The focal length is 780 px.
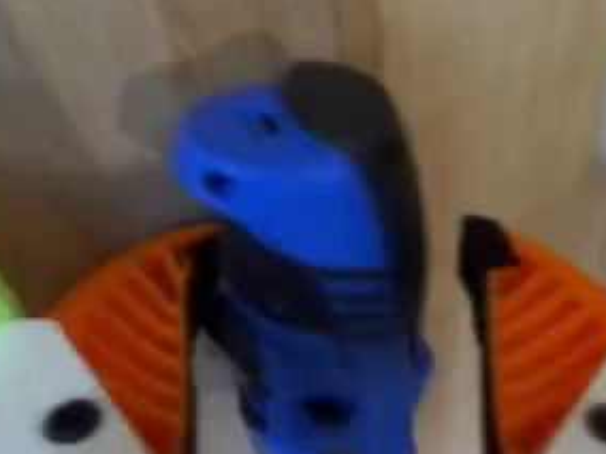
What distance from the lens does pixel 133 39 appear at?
16.9cm

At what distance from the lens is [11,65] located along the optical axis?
155mm

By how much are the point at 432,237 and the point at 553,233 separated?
0.280 ft

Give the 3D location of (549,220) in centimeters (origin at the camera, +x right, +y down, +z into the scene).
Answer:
(10.3, -0.3, 32.5)

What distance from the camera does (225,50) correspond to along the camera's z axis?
0.185m

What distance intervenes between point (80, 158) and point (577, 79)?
0.641ft

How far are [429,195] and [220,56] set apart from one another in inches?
4.11

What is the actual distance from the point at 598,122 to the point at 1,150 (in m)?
0.238

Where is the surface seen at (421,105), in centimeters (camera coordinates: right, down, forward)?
(3.7, -3.8, 24.0)

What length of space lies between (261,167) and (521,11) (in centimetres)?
13.1

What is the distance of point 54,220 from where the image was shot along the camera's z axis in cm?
17.7

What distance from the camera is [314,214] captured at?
16.5 centimetres

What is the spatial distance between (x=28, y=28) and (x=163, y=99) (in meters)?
0.035

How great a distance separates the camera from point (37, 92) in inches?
6.36

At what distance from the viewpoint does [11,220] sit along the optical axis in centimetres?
17.0

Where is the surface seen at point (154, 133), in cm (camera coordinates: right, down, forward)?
(-3.5, -2.2, 18.4)

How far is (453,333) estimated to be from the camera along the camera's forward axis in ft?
1.026

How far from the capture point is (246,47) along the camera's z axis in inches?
7.44
